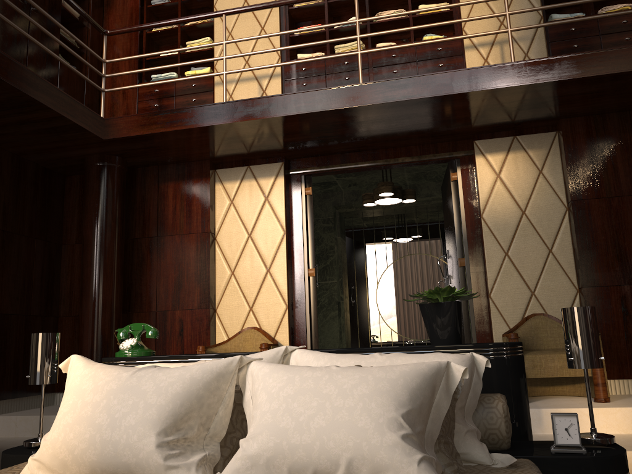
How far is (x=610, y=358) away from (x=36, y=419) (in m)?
3.86

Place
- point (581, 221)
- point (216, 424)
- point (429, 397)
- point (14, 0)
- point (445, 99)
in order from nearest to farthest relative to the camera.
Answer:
point (429, 397), point (216, 424), point (445, 99), point (581, 221), point (14, 0)

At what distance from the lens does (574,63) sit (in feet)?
11.0

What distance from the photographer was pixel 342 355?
166 cm

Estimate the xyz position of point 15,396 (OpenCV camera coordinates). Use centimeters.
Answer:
(-221, 117, 402)

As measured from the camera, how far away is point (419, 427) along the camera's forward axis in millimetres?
1144

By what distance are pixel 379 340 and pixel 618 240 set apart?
2.82m

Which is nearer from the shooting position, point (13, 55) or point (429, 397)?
point (429, 397)

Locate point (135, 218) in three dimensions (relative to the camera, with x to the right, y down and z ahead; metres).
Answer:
(-1.50, -0.16, 4.55)

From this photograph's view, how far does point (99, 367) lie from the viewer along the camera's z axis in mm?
1374

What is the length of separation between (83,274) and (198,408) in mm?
3249

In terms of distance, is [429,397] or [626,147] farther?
[626,147]

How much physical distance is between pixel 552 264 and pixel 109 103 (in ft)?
13.1

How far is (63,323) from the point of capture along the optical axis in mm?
4529

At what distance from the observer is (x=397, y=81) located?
3.58m

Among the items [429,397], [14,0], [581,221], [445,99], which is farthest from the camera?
[14,0]

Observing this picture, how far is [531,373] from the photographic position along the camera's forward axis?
3355mm

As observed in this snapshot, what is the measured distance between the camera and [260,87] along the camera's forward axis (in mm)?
4621

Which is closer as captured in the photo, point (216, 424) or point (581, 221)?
point (216, 424)

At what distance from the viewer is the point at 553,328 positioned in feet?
12.0

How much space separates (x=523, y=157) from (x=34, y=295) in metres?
3.89

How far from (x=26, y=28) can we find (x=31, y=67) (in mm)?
296

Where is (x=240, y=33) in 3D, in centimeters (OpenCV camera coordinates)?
(-66, -177, 476)
